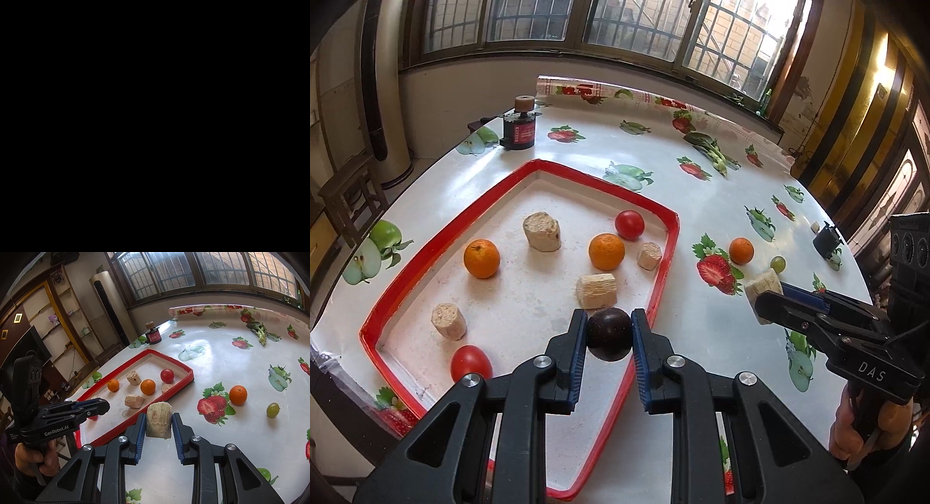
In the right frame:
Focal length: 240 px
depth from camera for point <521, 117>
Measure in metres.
Around 0.332 metres.
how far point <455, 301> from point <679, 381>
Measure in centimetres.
Around 19.3 centimetres.
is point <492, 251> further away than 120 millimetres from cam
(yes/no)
Yes.
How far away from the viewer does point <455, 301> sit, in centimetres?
Around 17.8 centimetres.
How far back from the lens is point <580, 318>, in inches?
Around 4.3 inches.
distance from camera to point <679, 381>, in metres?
Around 0.070 metres.
